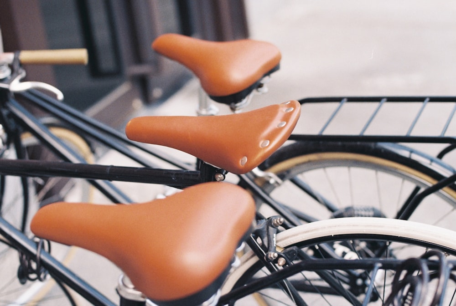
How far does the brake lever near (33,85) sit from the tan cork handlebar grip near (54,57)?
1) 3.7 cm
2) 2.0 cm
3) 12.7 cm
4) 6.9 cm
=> 4
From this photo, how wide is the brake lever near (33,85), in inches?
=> 0.5 in.
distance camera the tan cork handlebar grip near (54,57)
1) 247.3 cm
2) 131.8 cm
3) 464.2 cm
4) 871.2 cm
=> 2
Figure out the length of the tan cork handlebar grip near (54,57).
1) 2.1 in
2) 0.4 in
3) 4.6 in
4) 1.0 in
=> 3
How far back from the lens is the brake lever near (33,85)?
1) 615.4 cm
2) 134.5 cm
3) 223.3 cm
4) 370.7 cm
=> 2
